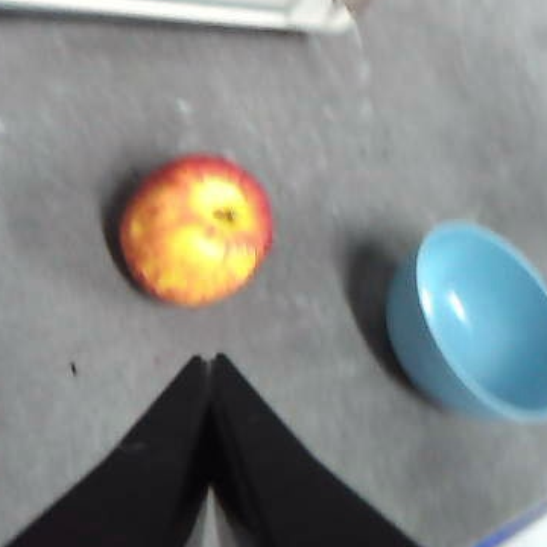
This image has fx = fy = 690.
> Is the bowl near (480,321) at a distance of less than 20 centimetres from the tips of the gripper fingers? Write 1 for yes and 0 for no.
0
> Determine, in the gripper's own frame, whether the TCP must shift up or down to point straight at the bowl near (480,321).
down
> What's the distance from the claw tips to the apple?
roughly 19.4 centimetres
